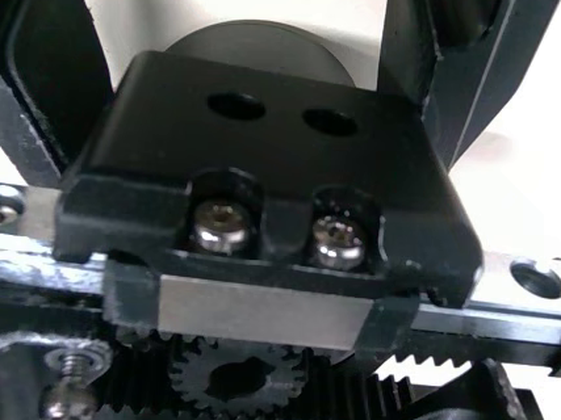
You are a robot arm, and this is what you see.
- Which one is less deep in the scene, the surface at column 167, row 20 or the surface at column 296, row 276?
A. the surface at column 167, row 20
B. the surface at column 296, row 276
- B
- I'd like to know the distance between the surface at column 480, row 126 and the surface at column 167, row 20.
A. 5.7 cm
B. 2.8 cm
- A
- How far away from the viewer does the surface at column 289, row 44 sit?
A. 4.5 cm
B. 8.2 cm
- B
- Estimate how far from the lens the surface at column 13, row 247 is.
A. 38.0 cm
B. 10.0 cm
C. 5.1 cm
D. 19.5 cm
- C
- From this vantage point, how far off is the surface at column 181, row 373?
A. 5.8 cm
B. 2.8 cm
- A
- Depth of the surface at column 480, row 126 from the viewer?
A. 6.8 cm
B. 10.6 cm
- A
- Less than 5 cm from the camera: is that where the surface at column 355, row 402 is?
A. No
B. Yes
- A
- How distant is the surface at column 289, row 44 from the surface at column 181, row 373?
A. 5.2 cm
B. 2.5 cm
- A
